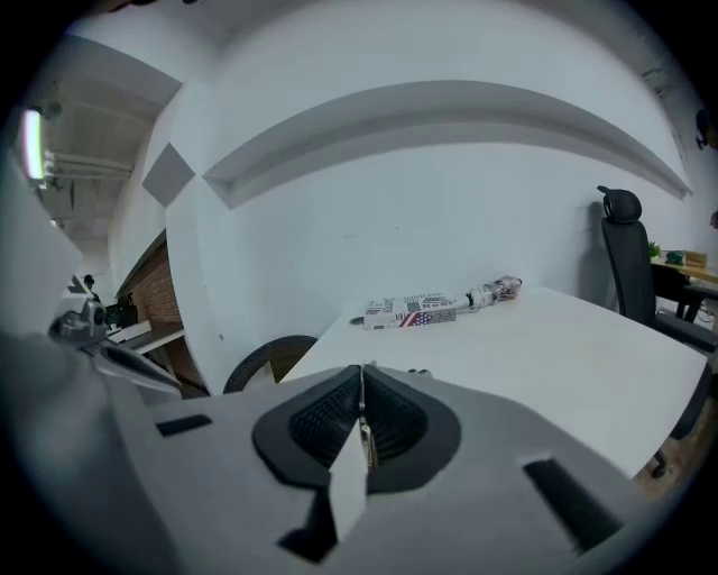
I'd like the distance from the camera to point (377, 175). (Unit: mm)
Approximately 546 millimeters
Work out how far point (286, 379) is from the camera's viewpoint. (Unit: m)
Approximately 0.30 meters
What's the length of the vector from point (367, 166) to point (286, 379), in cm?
Approximately 69 centimeters
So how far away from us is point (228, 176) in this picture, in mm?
Approximately 619 millimeters
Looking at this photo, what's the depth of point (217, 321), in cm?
Approximately 59 centimeters
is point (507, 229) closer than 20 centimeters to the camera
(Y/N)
N
